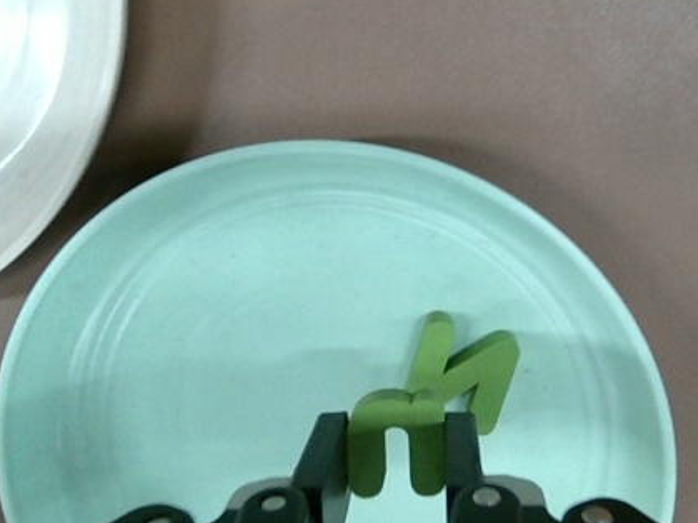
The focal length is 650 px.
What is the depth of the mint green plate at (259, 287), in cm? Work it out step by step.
Actual size ≈ 18.1 cm
Opposite edges: (3, 364), (633, 322)
Size in pixels = √((633 - 3)² + (364 - 322)²) = 631 px
Distance from the camera = focal length · actual size / size in pixels = 650 · 18.1 / 631 = 18.6 cm
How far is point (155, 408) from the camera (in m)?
0.212
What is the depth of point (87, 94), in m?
0.179
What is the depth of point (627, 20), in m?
0.186
